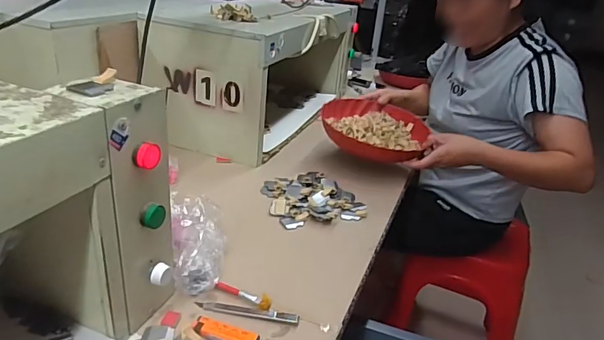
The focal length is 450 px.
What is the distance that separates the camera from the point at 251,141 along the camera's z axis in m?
0.945

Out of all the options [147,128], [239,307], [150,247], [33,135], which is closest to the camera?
[33,135]

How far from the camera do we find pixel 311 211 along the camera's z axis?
79.6 centimetres

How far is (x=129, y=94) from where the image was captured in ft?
1.489

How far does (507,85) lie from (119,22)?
79.8 cm

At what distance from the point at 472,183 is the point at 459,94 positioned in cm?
21.0

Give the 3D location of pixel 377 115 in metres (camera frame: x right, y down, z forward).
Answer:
(0.180, -0.129, 1.075)

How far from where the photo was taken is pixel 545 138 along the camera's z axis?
3.020 feet

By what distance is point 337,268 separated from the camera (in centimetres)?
69.2

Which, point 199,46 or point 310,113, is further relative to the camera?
point 310,113

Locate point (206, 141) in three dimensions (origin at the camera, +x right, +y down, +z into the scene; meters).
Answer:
(-0.211, -0.063, 1.001)

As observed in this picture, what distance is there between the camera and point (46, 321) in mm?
518

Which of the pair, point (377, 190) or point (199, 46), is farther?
point (377, 190)

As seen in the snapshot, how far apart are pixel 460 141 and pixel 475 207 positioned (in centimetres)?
26.6

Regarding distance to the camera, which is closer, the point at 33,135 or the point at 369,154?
the point at 33,135

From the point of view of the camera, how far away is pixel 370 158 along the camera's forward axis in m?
0.964

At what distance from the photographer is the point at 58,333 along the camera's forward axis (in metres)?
0.504

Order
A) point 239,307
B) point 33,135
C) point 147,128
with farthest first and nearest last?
point 239,307
point 147,128
point 33,135

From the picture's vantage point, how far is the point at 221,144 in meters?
0.981

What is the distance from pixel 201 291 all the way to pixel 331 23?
809 millimetres

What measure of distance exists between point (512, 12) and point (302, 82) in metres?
0.647

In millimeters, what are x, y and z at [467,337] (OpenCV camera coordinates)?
(547, 553, 1498)

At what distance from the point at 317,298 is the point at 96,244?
0.300 meters
